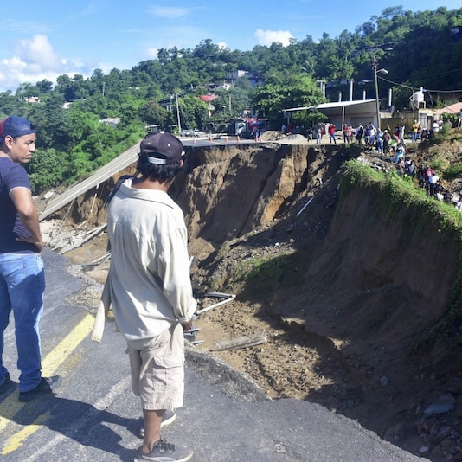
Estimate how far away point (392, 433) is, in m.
5.299
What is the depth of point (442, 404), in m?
5.387
